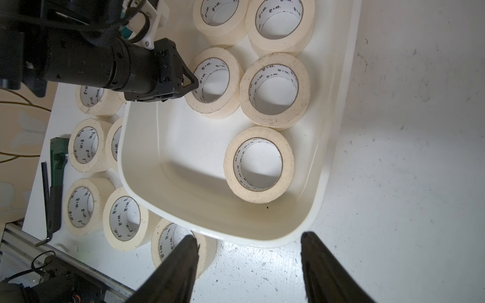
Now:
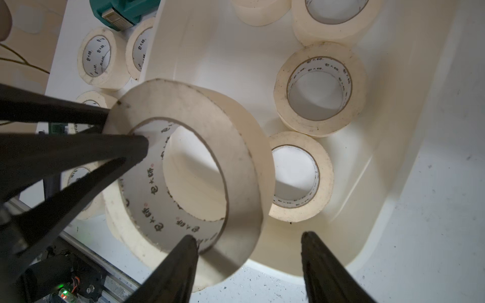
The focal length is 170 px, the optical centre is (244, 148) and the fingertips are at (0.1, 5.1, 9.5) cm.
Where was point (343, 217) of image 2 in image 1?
[307, 192]
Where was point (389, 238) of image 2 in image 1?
[352, 207]
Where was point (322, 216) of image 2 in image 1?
[291, 195]
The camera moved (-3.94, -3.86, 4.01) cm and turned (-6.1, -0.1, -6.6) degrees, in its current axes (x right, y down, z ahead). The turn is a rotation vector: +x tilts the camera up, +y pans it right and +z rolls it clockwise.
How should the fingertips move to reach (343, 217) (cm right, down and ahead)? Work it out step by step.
In image 1: (307, 192)
Lens distortion: small
With the camera's turn undone = (307, 192) rotated by (6.1, 0.1, 6.6) degrees = (302, 180)
Parallax in x = 302 - 343 = -41 px
Pixels from centre = 302 - 244 = 58 px
Depth = (focal length * move right - pixels from centre * move ahead) / parallax = (170 * (-3.94) - 58 * 4.01) / (-41) = (-669.8 - 232.58) / (-41) = -902.38 / (-41) = 22.0 cm
Right of the camera ≈ 12.8 cm
Down from the camera ≈ 8.3 cm
Offset = (right, down, depth) - fingertips = (12.8, 8.3, 22.0) - (0.1, 5.1, 9.5) = (12.7, 3.2, 12.5) cm
Between the fingers? no
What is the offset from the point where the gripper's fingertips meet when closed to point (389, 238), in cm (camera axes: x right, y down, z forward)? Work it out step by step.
In image 1: (352, 207)
Lens distortion: small
With the camera's turn undone = (352, 207) rotated by (6.1, 0.1, 6.6) degrees = (343, 199)
Parallax in x = 343 - 389 = -46 px
Pixels from centre = 343 - 244 = 99 px
Depth = (focal length * move right - pixels from centre * move ahead) / parallax = (170 * (-3.94) - 99 * 4.01) / (-46) = (-669.8 - 396.99) / (-46) = -1066.79 / (-46) = 23.2 cm
Right of the camera ≈ 19.8 cm
Down from the camera ≈ 11.5 cm
Offset = (right, down, depth) - fingertips = (19.8, 11.5, 23.2) - (0.1, 5.1, 9.5) = (19.7, 6.4, 13.7) cm
Between the fingers? no
